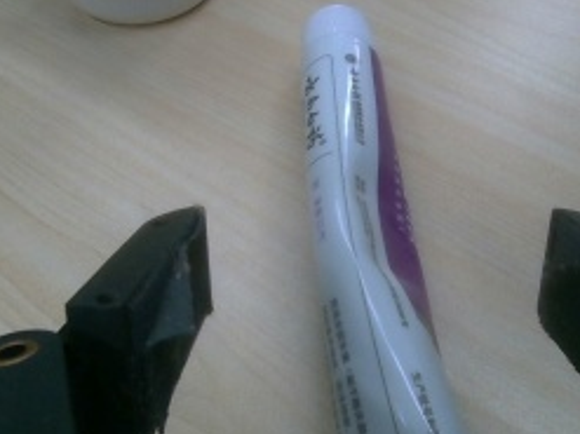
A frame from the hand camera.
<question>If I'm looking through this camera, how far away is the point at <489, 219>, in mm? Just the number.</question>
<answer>164</answer>
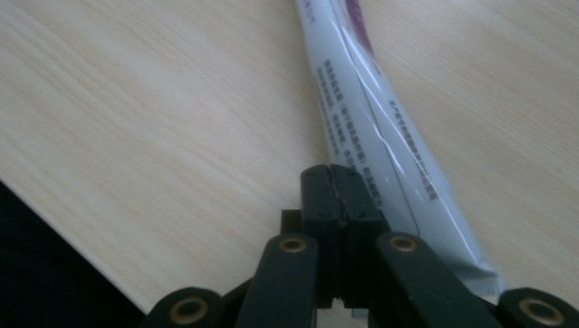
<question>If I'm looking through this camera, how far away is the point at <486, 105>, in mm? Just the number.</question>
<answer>138</answer>
